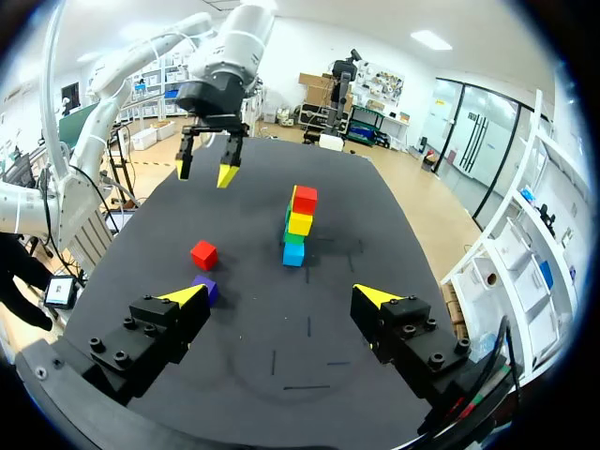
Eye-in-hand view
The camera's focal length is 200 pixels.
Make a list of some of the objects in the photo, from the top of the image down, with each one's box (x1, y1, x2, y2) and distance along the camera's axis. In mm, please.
white pegboard: [353, 60, 405, 109]; 3351 mm
cardboard box: [305, 85, 353, 113]; 3293 mm
white plastic bin: [156, 121, 175, 141]; 2500 mm
white plastic bin: [131, 128, 158, 151]; 2197 mm
red cube: [292, 186, 318, 216]; 274 mm
yellow cube: [288, 212, 313, 236]; 290 mm
green block: [284, 232, 305, 245]; 319 mm
red cube: [190, 241, 218, 271]; 275 mm
blue cube: [283, 243, 305, 267]; 307 mm
purple cube: [191, 276, 218, 307]; 241 mm

